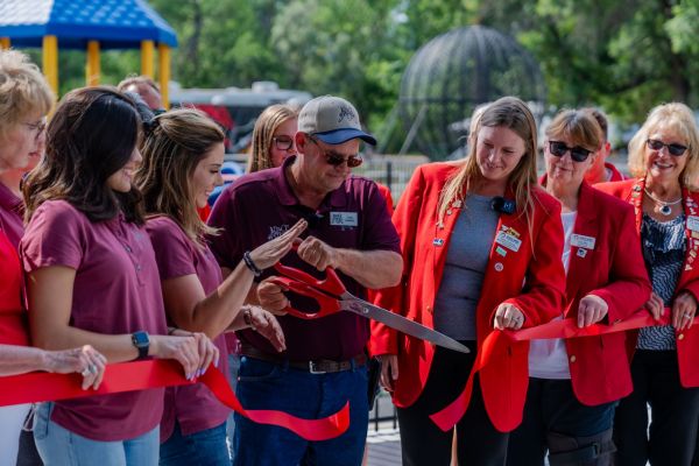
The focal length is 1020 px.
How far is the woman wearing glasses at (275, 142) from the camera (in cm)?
513.3
